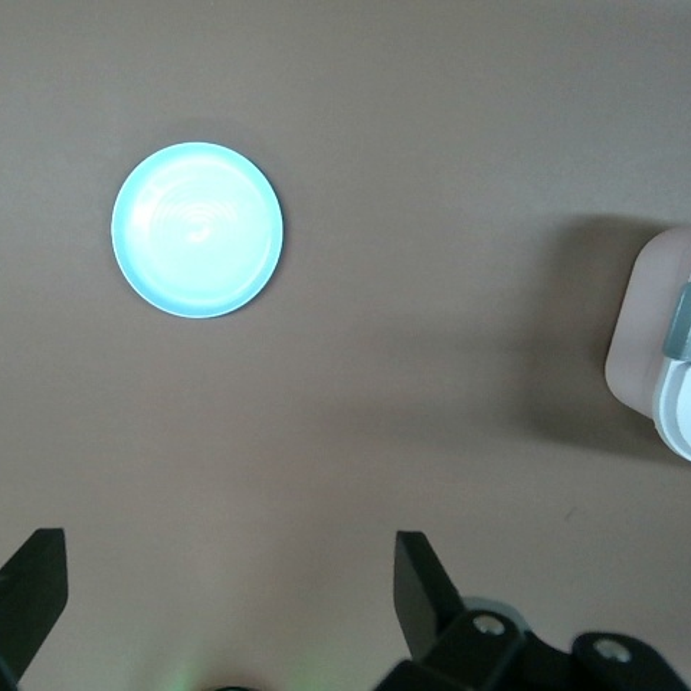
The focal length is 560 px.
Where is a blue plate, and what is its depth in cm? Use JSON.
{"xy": [197, 219], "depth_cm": 60.6}
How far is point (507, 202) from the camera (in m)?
0.593
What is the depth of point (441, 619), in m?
0.114
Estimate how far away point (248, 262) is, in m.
0.610
